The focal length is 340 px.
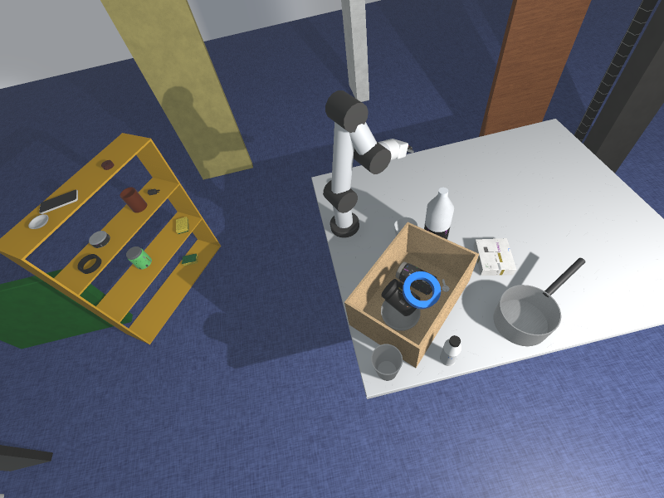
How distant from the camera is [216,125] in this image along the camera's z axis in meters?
2.43

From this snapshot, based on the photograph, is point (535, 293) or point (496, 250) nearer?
point (535, 293)

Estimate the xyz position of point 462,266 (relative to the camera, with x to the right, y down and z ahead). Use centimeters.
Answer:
(45.2, 6.2, 119.2)

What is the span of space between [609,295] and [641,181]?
1.59 meters

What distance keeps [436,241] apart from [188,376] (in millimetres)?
1463

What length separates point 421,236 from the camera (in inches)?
47.87

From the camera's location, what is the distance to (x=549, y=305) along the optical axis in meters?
1.09

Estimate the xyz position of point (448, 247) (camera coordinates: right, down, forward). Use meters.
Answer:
(0.395, -0.004, 1.166)

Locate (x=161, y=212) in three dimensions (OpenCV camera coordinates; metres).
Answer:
(-1.287, -0.273, 2.601)

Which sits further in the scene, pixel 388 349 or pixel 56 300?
pixel 56 300

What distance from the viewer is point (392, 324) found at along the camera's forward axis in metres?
1.17

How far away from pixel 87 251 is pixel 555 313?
195.9cm

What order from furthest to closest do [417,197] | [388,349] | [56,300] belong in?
[56,300]
[417,197]
[388,349]

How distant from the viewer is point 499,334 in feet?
3.66

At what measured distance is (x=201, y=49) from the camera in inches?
80.32

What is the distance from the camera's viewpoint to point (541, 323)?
1115 millimetres

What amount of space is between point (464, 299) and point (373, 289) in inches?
12.56

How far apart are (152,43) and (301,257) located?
59.05 inches

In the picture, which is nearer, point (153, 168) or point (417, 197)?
point (417, 197)

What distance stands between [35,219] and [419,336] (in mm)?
1551

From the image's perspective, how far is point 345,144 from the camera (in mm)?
1117

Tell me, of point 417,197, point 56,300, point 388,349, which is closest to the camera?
point 388,349

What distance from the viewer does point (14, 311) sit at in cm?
177.0
